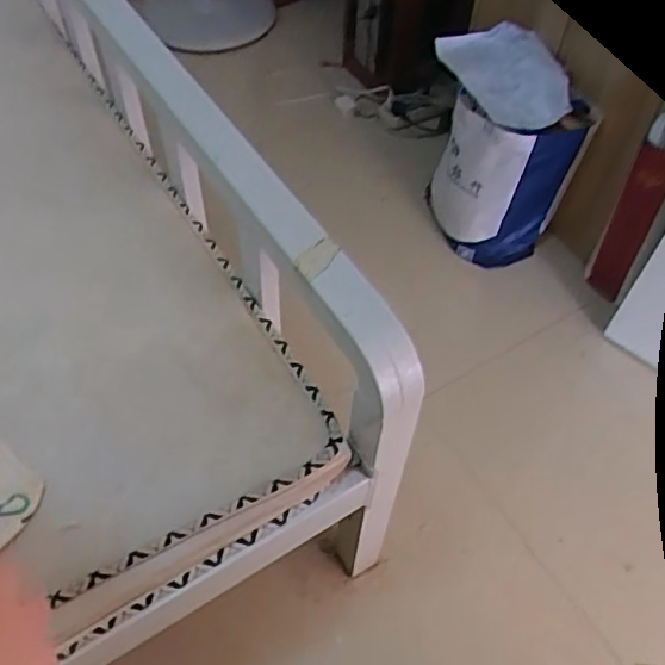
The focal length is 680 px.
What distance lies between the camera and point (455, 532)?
110.2cm

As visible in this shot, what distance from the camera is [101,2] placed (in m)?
0.927

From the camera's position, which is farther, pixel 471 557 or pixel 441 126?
pixel 441 126

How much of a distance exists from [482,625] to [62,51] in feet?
3.738

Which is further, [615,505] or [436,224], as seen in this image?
[436,224]

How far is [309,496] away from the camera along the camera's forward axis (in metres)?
0.721

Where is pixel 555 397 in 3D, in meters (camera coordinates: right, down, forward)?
(0.403, 0.117, 1.223)

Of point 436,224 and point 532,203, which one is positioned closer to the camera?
point 532,203

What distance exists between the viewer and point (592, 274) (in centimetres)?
133.7

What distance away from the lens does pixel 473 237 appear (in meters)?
1.357

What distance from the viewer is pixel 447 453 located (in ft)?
3.869

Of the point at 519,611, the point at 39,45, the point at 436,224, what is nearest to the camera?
the point at 519,611

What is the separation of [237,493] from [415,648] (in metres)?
0.497

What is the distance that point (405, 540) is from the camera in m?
1.102

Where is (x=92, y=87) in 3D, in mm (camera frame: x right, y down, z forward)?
(-388, -395, 1095)

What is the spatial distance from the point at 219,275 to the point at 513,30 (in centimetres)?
69.4

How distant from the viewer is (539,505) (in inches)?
44.24

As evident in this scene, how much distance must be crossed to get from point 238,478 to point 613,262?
3.017 ft

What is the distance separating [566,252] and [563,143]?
0.790 ft

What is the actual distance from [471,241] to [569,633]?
2.383 ft

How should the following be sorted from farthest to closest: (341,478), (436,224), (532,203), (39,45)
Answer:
1. (436,224)
2. (532,203)
3. (39,45)
4. (341,478)

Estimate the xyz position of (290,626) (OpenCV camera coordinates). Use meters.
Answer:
(-0.065, 0.454, 1.048)

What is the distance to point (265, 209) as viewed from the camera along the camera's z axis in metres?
0.700
